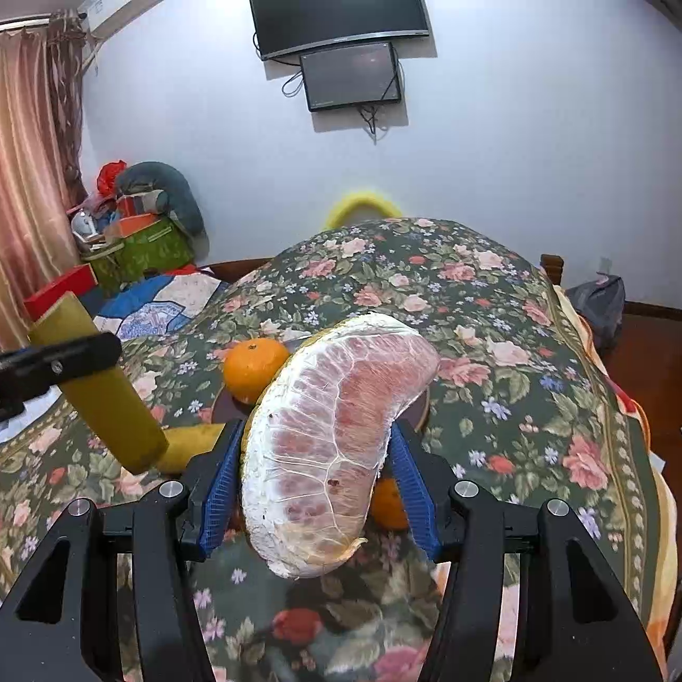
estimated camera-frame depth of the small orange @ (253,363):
11 inches
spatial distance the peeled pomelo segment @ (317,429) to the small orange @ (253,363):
7 inches
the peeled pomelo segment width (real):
2 inches
